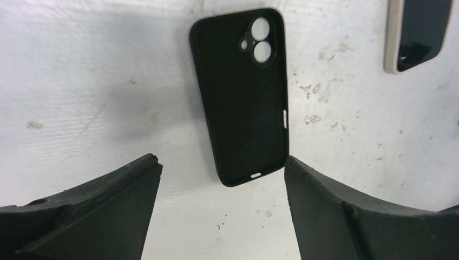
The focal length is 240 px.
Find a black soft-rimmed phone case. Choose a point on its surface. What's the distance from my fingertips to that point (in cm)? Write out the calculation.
Where the fingertips would meet: at (220, 159), depth ≈ 14.9 cm
Black soft-rimmed phone case: at (243, 84), depth ≈ 19.9 cm
Ahead = object depth − fingertip depth = 19.9 − 14.9 = 5.0 cm
Right of the fingertips ≈ 1.8 cm
Down from the fingertips ≈ -5.8 cm
Total distance = √(ahead² + right² + down²) = √(5.0² + 1.8² + (-5.8)²) = 7.9 cm
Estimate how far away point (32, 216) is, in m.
0.055
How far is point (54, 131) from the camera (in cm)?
16.5
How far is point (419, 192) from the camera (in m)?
0.396
